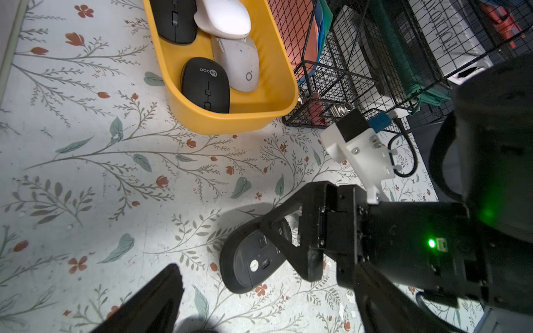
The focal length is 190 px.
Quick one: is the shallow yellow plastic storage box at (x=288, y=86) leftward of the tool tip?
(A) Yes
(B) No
B
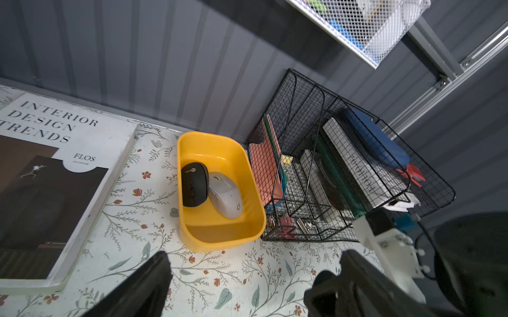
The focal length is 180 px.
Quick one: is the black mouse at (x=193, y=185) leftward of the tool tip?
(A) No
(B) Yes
B
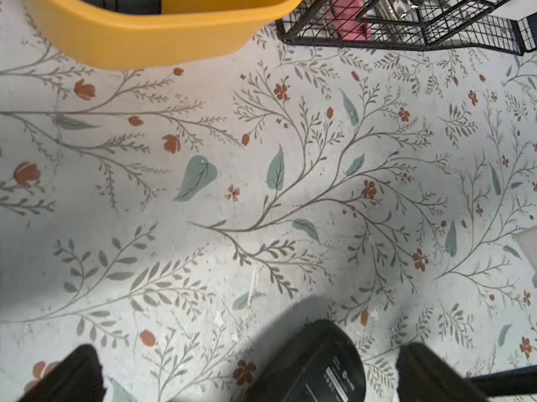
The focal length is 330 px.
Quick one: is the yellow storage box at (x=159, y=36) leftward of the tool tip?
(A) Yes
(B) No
A
